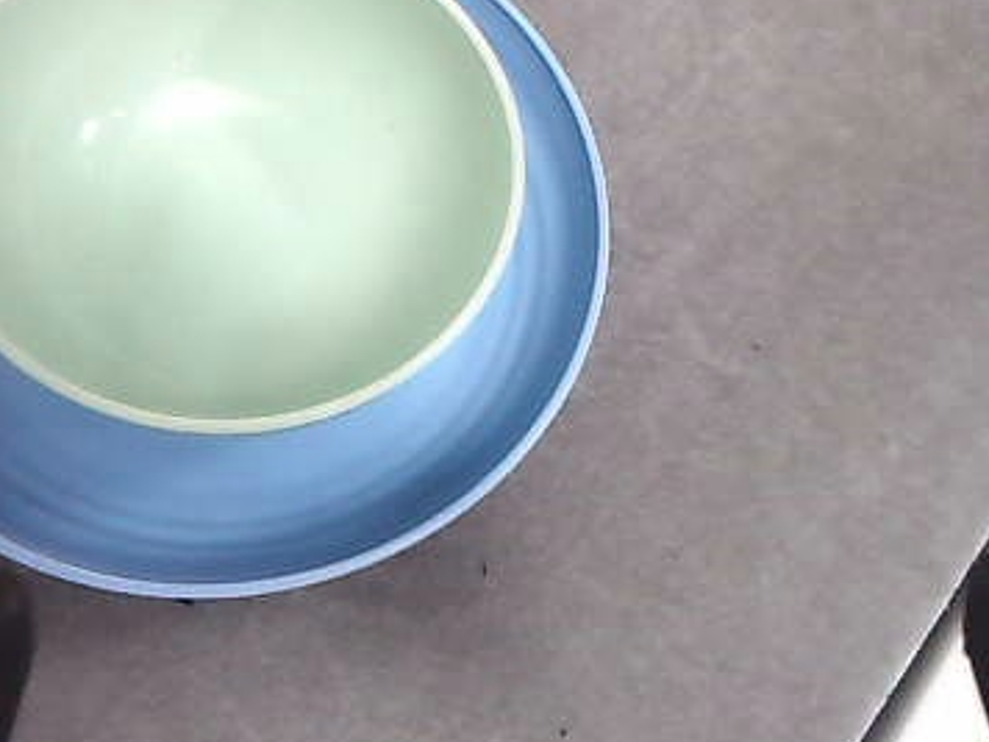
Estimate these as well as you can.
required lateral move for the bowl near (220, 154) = left
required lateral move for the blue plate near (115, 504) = left
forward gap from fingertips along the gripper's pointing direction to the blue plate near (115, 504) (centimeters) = 15.0
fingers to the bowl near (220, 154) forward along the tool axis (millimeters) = 231
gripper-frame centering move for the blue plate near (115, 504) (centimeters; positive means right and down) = -9.0, 7.6
